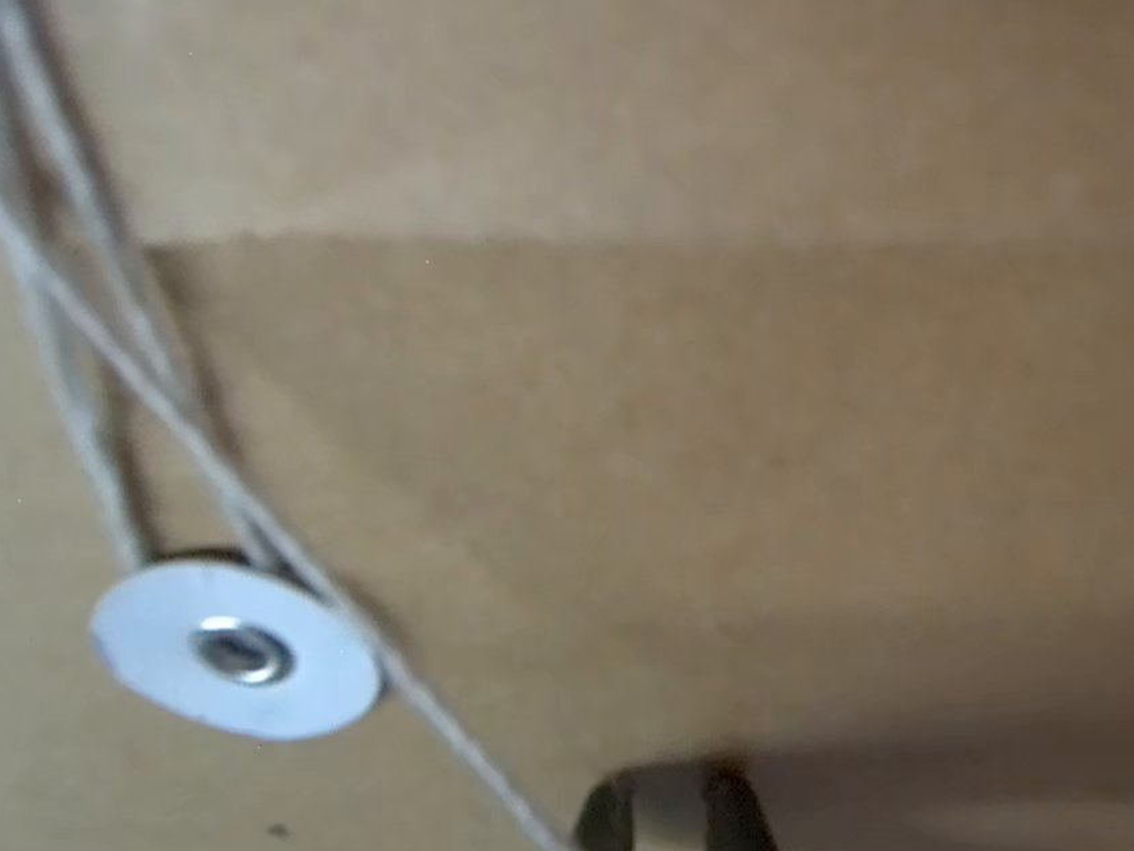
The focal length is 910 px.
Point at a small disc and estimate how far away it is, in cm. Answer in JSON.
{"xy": [212, 634], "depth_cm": 8.1}
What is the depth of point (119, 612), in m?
0.080
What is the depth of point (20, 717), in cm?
9.6
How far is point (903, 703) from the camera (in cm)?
7.8
